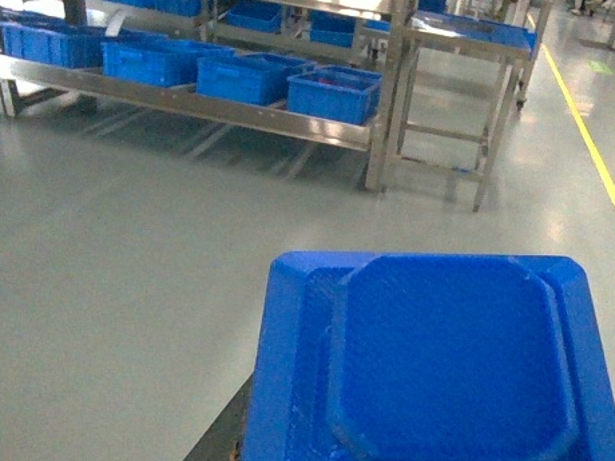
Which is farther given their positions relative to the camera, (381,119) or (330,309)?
(381,119)

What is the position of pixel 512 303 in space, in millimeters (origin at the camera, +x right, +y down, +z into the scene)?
(26, 9, 67)

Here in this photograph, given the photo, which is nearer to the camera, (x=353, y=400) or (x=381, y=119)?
(x=353, y=400)

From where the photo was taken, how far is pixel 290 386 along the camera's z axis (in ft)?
0.219

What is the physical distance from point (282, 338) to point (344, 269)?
0.48 inches

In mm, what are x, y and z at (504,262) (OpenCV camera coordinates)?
(27, 4, 71)

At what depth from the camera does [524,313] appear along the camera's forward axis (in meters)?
0.066

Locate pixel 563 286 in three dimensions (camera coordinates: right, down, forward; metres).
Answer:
(0.034, 0.008, 0.069)

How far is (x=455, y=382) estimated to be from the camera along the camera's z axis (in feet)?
0.203

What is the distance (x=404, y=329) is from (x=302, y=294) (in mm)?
14

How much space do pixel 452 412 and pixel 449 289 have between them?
0.62 inches

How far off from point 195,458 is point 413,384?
0.100 ft

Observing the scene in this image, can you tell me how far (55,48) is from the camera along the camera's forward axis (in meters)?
2.559

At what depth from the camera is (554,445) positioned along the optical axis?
0.189 feet

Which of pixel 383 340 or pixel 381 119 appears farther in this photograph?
pixel 381 119

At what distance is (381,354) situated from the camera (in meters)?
0.064

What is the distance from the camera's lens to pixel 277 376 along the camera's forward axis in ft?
0.223

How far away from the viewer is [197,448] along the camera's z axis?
0.239 ft

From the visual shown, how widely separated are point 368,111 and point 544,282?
2.419 meters

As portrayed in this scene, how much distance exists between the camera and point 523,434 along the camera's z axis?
2.29 inches

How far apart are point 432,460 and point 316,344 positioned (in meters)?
0.020
